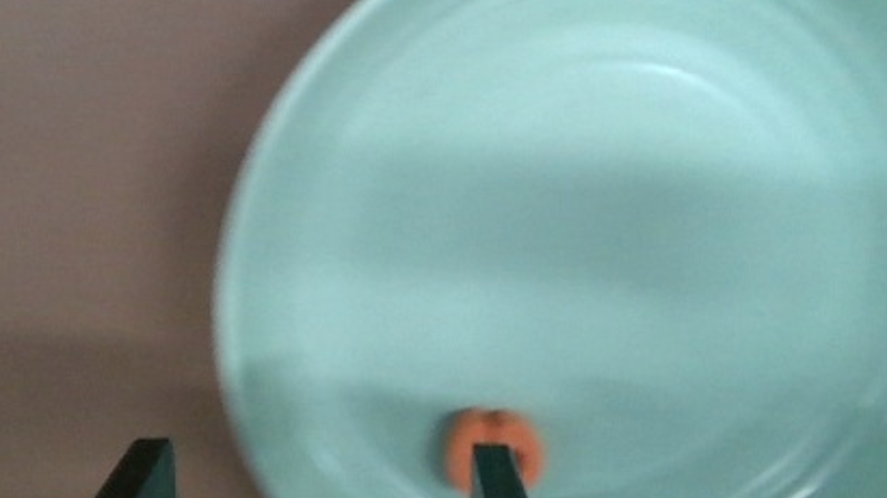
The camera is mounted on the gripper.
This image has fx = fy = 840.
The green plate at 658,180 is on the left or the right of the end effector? right
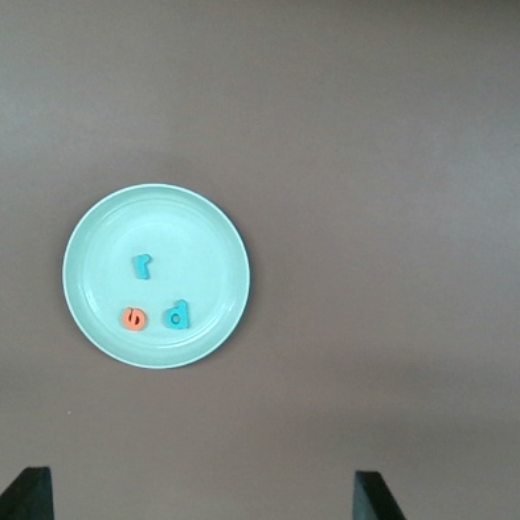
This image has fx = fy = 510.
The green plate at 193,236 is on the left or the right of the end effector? left
